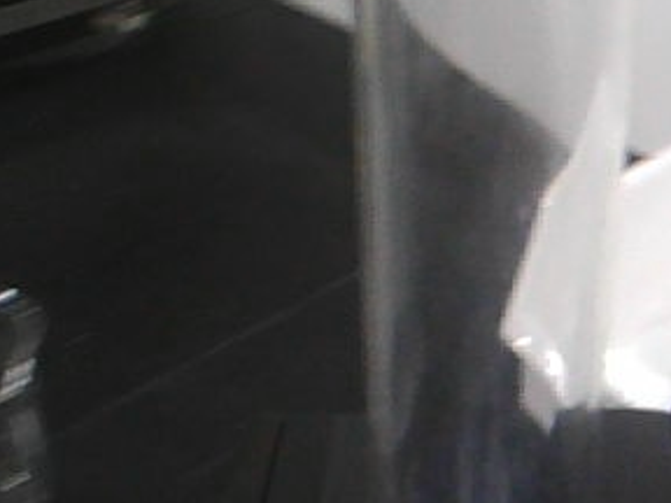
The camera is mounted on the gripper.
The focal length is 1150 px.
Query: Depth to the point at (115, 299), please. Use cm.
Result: 72 cm
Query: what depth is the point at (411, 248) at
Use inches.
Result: 4 in
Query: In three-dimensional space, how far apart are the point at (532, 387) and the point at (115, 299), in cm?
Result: 64 cm
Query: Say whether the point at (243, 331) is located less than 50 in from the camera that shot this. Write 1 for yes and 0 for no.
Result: 1
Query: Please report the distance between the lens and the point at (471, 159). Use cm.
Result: 9 cm
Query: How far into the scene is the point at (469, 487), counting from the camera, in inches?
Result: 4 in
